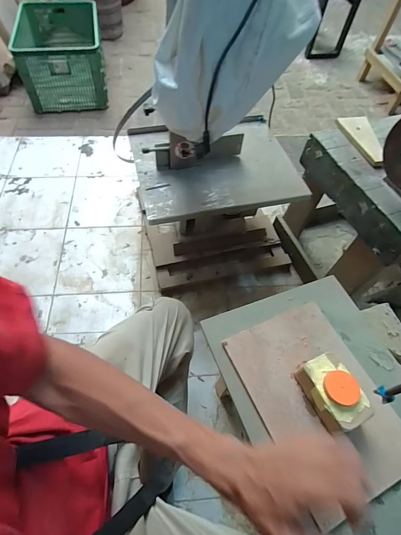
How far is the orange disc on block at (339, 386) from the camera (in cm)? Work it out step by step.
Opposite edges: (323, 387), (360, 387)
Real size ≈ 4.3 cm
Size in pixels = 360 − 323 = 37 px
Focal length ≈ 310 px
Depth = focal length × real size / size in pixels = 310 × 4.3 / 37 = 36.0 cm
